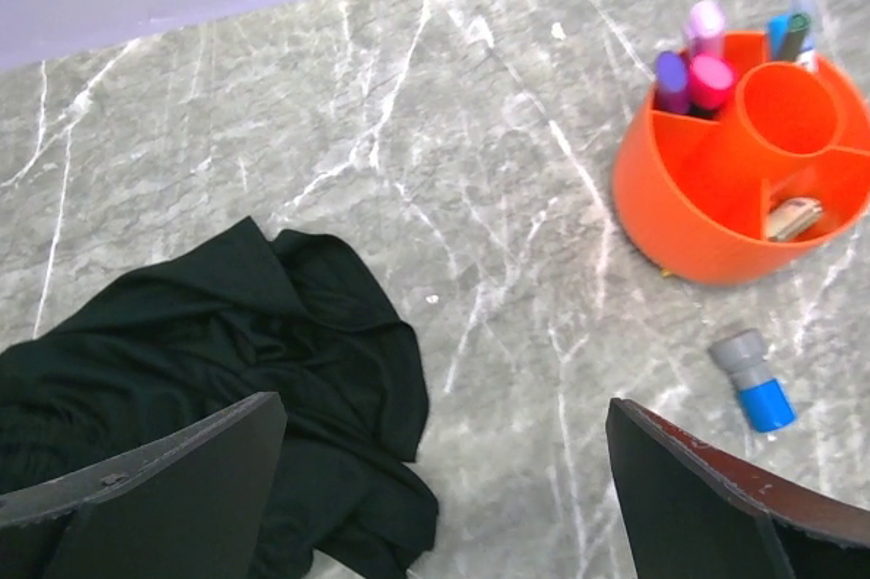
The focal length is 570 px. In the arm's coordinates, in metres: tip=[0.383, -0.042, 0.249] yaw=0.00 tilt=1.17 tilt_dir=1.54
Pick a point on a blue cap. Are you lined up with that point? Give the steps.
Blue cap: at (765, 404)
Spot straight below the gripper: (429, 470)
Offset right in the image: about 0.221 m
Offset up in the image: about 0.044 m
Image right, in the arm's axes = (cos(yaw), sin(yaw)) = (cos(0.00), sin(0.00)) = (1.000, 0.000)
Image up, in the arm's axes = (-sin(yaw), cos(yaw)) = (0.000, 1.000)
Move = offset right * image right + offset up * image up = 0.221 * (1.000, 0.000) + 0.044 * (0.000, 1.000) = (0.221, 0.044) m
New position = tip + move = (0.383, -0.042) + (0.221, 0.044) = (0.604, 0.002) m
Distance to move = sqrt(0.221^2 + 0.044^2) = 0.225 m
Lined up (within 0.02 m)? 0.225 >= 0.02, so no
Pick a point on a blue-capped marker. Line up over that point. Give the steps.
Blue-capped marker: at (739, 353)
Spot straight below the gripper: (429, 470)
Offset right in the image: about 0.205 m
Offset up in the image: about 0.078 m
Image right, in the arm's axes = (cos(yaw), sin(yaw)) = (cos(0.00), sin(0.00)) = (1.000, 0.000)
Image up, in the arm's axes = (-sin(yaw), cos(yaw)) = (0.000, 1.000)
Move = offset right * image right + offset up * image up = 0.205 * (1.000, 0.000) + 0.078 * (0.000, 1.000) = (0.205, 0.078) m
New position = tip + move = (0.383, -0.042) + (0.205, 0.078) = (0.588, 0.036) m
Distance to move = sqrt(0.205^2 + 0.078^2) = 0.219 m
Lined up to begin with (within 0.02 m)? 0.219 >= 0.02, so no
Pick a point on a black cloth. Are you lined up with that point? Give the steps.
Black cloth: at (228, 322)
Spot straight below the gripper: (429, 470)
Offset right in the image: about -0.128 m
Offset up in the image: about 0.086 m
Image right, in the arm's axes = (cos(yaw), sin(yaw)) = (cos(0.00), sin(0.00)) = (1.000, 0.000)
Image up, in the arm's axes = (-sin(yaw), cos(yaw)) = (0.000, 1.000)
Move = offset right * image right + offset up * image up = -0.128 * (1.000, 0.000) + 0.086 * (0.000, 1.000) = (-0.128, 0.086) m
New position = tip + move = (0.383, -0.042) + (-0.128, 0.086) = (0.255, 0.044) m
Distance to move = sqrt((-0.128)^2 + 0.086^2) = 0.154 m
Lined up (within 0.02 m)? 0.154 >= 0.02, so no
